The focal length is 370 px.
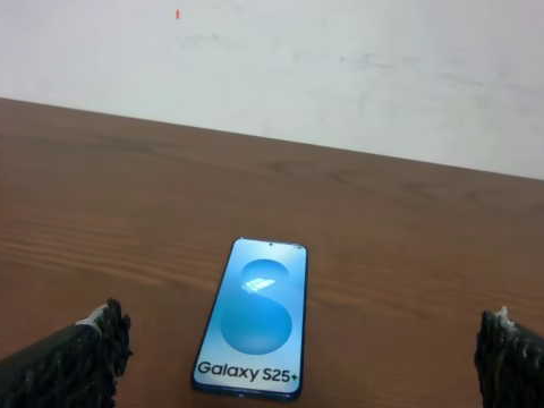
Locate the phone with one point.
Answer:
(255, 320)

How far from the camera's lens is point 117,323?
3.62 inches

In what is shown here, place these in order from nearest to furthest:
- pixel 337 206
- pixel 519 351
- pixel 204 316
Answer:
pixel 519 351
pixel 204 316
pixel 337 206

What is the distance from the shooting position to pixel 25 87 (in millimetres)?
627

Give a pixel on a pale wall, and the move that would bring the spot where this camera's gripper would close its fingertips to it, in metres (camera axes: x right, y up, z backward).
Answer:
(314,57), offset (0.056, 0.253, -0.450)

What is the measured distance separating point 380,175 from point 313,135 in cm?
13.3

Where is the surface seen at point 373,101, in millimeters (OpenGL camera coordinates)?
(160, 162, -568)

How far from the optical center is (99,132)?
1.878ft

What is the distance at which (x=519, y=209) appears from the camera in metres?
0.501

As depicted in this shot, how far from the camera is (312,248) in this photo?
38.5 cm

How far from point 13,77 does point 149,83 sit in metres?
0.219

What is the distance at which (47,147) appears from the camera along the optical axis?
0.514 meters

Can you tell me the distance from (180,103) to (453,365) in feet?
1.722

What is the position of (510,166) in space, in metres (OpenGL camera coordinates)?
(0.412, 0.066, -0.597)

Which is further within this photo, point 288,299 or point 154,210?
point 154,210

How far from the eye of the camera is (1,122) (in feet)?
1.847

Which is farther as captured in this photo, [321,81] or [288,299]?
[321,81]

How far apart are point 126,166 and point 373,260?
1.095 feet

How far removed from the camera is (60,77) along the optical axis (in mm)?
611
